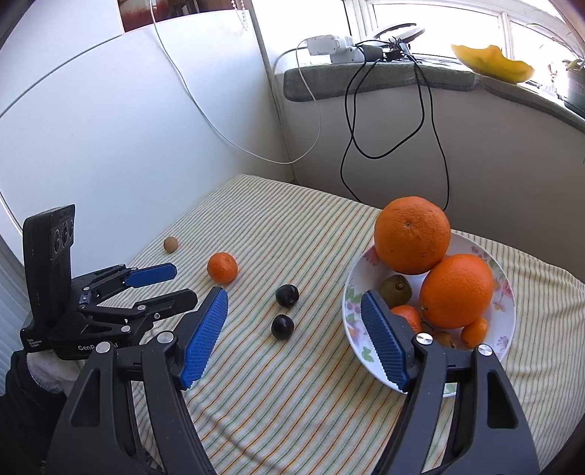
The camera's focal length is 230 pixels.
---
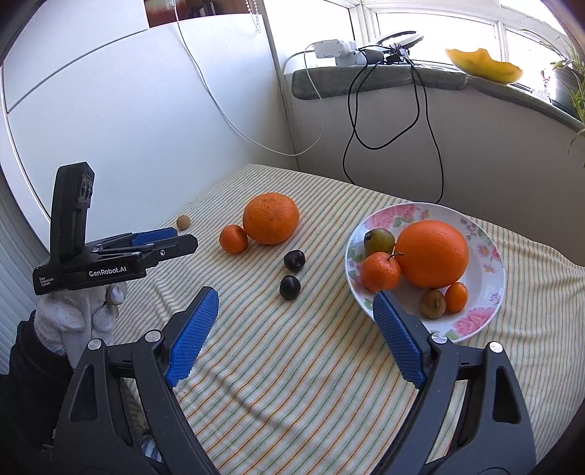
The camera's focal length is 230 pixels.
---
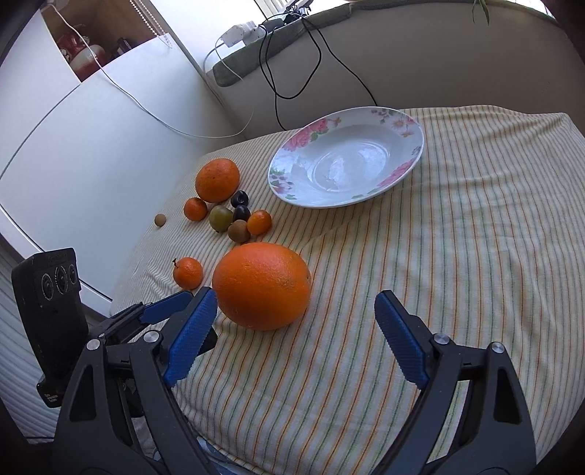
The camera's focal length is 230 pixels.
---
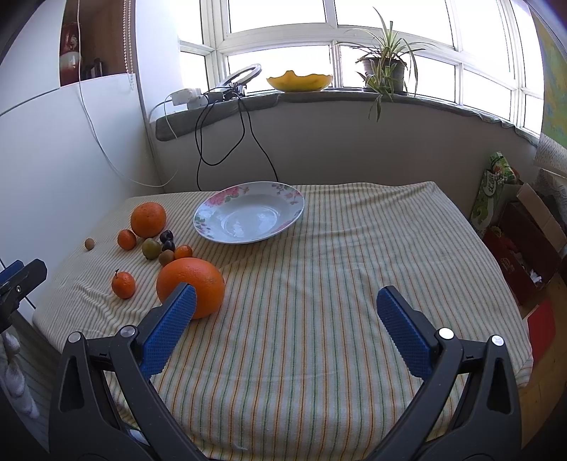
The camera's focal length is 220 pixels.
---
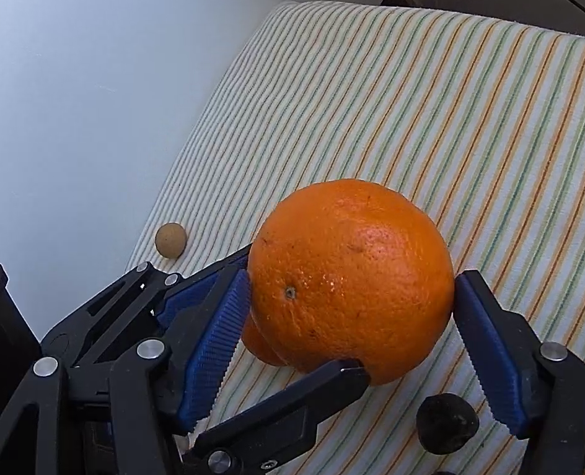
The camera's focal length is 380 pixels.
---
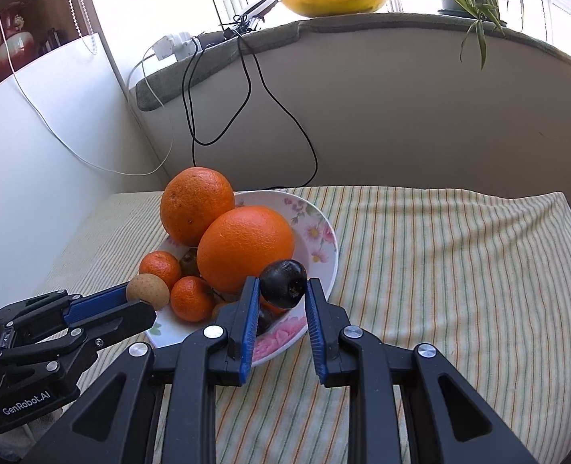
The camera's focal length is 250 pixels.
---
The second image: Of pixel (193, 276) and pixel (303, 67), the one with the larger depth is pixel (303, 67).
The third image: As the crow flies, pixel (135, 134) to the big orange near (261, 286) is 49.9 centimeters.
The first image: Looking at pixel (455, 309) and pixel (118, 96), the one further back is pixel (118, 96).
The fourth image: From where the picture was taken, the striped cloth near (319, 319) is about 19.6 centimeters away.
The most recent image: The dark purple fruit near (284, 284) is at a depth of 11.2 centimeters.
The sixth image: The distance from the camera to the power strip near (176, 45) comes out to 36.2 centimeters.
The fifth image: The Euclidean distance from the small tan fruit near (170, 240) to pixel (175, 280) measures 14.0 centimeters.
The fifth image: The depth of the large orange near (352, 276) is 9.8 centimeters.
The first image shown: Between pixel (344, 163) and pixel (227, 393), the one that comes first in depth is pixel (227, 393).
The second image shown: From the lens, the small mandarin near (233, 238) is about 28.1 centimeters away.
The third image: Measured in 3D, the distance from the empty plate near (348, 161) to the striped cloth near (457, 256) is 15.9 centimeters.
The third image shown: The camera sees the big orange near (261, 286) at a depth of 13.1 centimeters.
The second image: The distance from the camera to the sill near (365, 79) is 36.3 centimeters.
